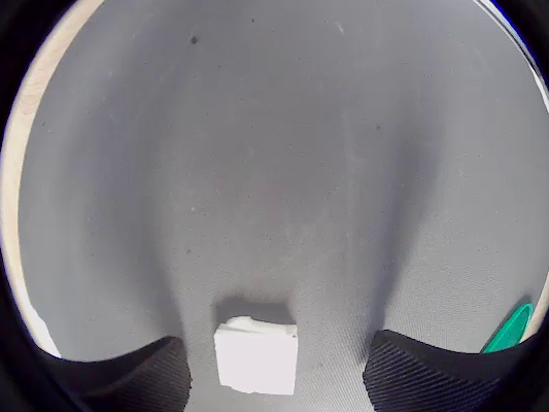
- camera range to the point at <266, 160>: 3.2 inches.
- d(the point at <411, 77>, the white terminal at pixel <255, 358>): 4.1 inches.
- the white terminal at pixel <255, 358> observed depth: 2.9 inches.
